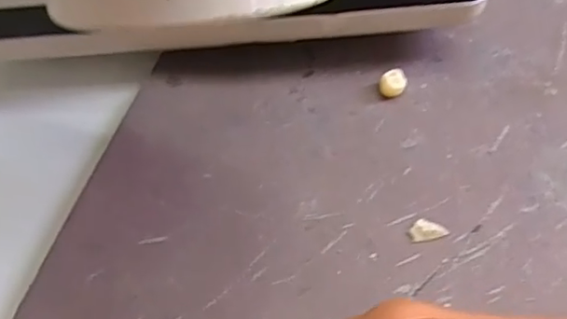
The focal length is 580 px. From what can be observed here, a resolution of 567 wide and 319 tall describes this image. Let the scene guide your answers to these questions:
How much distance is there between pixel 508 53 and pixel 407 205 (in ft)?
0.27

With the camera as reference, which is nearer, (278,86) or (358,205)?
(358,205)

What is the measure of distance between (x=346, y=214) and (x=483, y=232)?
0.04 meters

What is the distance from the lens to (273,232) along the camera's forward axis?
0.18 m

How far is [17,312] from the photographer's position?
16.7 cm

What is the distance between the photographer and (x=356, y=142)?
0.20 meters

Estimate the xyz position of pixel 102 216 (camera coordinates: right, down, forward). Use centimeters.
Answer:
(-5.8, 1.8, 18.5)

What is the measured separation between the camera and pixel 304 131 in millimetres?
205

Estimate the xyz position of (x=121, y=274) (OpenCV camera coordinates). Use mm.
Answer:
(-49, 35, 175)

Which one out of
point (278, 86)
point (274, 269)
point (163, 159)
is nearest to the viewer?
point (274, 269)

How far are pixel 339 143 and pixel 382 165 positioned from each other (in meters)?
0.02

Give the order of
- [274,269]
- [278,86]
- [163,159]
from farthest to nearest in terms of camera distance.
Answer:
[278,86] > [163,159] > [274,269]

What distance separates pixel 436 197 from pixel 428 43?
7.0 centimetres

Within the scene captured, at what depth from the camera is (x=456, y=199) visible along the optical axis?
18.8 cm

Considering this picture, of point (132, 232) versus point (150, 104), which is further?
point (150, 104)

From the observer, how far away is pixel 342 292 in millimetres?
170

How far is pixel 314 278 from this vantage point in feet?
0.57

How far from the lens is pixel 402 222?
18.3cm

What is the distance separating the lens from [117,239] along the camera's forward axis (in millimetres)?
182

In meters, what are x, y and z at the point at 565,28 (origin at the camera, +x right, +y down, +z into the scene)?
(0.112, -0.052, 0.230)

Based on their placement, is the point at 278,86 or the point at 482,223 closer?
the point at 482,223

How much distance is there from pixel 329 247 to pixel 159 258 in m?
0.05
